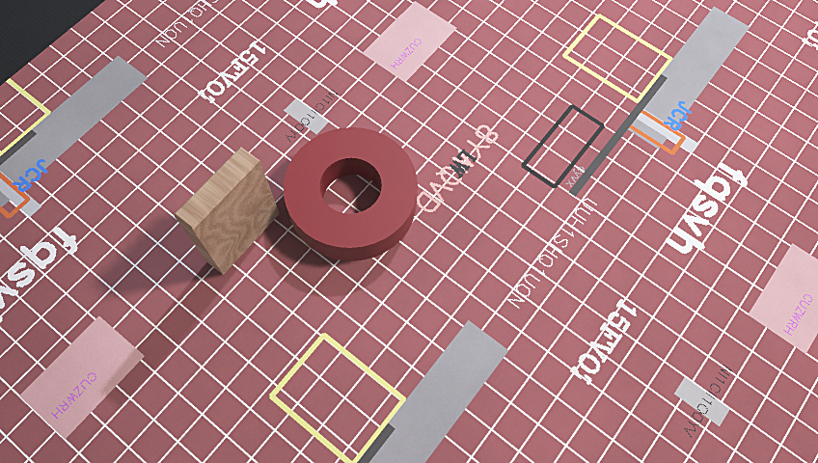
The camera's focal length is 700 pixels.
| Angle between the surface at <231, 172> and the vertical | 90° |
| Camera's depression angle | 67° |
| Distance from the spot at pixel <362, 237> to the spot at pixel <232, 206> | 65 millimeters |
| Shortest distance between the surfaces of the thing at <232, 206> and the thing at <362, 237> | 5 millimeters |
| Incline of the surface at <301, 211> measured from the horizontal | 0° |
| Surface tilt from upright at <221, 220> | 0° |
